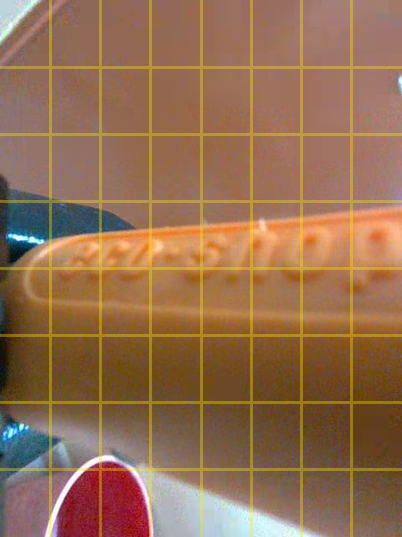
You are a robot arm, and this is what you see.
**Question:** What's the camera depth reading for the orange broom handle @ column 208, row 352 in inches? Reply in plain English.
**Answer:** It's roughly 2.0 in from the lens.

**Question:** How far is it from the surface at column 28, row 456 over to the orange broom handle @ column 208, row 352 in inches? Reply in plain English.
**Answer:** Estimated: 1.7 in.

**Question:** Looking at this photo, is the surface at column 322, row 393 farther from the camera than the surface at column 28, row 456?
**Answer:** no

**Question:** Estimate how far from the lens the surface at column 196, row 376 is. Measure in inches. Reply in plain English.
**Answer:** Looks like 2.0 in.

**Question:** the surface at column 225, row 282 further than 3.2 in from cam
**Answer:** no

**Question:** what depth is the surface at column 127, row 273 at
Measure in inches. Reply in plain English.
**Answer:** The camera is 2.5 in from the surface at column 127, row 273.

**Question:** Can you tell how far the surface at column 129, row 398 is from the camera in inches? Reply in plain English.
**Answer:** Somewhere near 2.2 in.

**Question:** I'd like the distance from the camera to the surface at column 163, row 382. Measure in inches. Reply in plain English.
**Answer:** It's about 2.1 in away.

